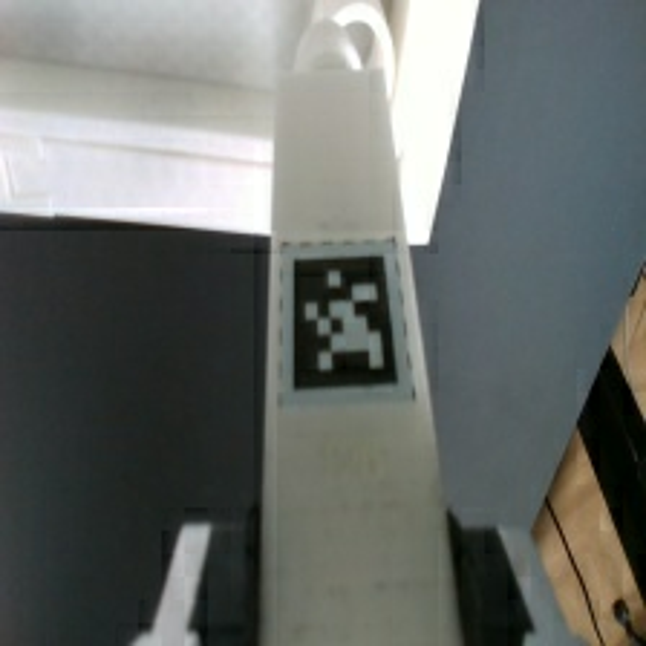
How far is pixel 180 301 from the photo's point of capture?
0.849 ft

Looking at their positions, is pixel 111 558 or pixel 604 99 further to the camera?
pixel 111 558

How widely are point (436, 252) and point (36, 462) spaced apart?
0.264 metres

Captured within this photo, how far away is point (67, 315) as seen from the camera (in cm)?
25.4

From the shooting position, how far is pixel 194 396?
0.288m

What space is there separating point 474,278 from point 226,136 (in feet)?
0.520

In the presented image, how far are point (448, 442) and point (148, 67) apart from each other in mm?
240

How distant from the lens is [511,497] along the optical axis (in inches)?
14.39

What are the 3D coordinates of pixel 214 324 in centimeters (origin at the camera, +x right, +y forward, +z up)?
(-6.6, 26.7, -0.2)

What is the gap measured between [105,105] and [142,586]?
0.811ft

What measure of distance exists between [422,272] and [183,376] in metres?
0.150

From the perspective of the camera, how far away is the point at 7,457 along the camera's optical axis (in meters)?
0.290

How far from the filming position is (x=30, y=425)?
0.282m

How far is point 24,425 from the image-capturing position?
0.281m

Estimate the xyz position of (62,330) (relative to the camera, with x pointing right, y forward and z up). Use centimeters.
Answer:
(-14.9, 25.7, -0.4)

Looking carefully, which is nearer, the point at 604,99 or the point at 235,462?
the point at 604,99

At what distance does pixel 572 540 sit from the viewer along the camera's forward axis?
1.747 meters

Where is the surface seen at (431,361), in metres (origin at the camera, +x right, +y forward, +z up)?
(0.068, 0.300, -0.016)

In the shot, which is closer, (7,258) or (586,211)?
(7,258)

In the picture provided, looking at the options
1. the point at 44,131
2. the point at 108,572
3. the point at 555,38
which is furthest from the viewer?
the point at 108,572

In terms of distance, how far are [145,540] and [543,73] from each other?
0.312 metres

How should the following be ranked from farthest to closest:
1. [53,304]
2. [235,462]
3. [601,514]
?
[601,514], [235,462], [53,304]

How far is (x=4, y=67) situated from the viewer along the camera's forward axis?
191 millimetres
